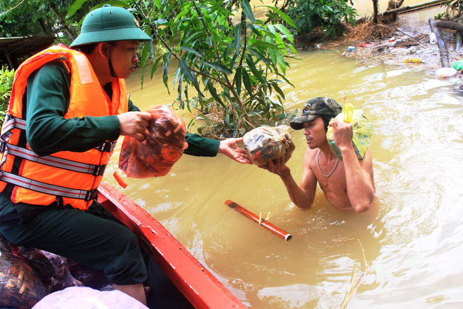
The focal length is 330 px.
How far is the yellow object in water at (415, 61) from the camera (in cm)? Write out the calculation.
Opposite edges: (404, 60), (423, 61)
True size ≈ 33.0 cm
Apparent size = √((423 - 404)² + (61 - 60)²) = 19 px
Distance = focal length × true size / apparent size = 330 × 33.0 / 19 = 573.2 cm
